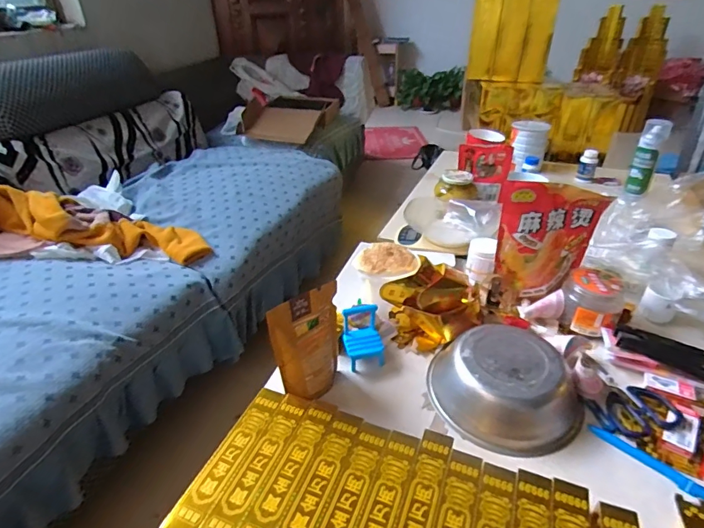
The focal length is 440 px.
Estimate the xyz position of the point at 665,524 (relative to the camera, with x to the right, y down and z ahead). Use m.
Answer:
(0.388, 0.323, 0.540)

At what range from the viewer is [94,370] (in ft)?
3.074

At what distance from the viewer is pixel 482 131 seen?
1.607m

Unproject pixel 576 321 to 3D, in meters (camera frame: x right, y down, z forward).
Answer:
(0.428, 0.110, 0.831)

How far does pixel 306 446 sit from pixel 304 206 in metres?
1.167

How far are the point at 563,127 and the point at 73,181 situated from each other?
1.776 meters

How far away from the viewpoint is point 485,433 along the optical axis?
683 millimetres

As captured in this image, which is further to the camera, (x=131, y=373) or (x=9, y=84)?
(x=9, y=84)

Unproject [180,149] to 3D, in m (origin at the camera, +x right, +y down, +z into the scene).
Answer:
(-0.760, -0.507, 1.933)

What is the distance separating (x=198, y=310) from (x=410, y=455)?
33.06 inches

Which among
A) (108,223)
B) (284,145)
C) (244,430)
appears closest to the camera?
(244,430)

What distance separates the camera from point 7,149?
1370 mm

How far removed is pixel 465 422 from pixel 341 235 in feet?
4.681

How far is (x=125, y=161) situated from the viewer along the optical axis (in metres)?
1.663

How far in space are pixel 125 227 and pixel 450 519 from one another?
1179mm

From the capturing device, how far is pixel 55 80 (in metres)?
1.515

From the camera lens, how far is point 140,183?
1586 mm

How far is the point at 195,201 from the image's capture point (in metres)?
1.506

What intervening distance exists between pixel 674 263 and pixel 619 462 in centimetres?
43.2

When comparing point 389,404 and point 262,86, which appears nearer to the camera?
point 389,404

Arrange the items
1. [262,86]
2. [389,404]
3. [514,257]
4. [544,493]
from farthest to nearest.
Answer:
[262,86] > [514,257] > [389,404] > [544,493]

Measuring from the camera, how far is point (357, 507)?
54.0 cm

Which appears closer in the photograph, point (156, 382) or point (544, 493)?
point (544, 493)
